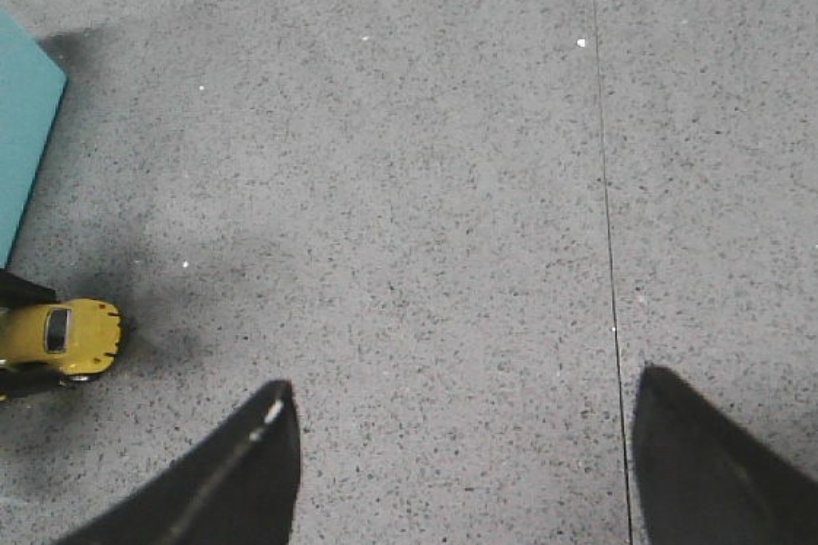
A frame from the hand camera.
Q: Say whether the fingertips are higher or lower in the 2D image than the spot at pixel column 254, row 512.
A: higher
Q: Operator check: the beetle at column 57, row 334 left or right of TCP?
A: left
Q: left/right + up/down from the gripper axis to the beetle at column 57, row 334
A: left 0.228 metres / down 0.122 metres
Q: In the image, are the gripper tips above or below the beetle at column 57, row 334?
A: below
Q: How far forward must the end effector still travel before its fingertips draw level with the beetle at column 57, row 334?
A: 0.254 metres
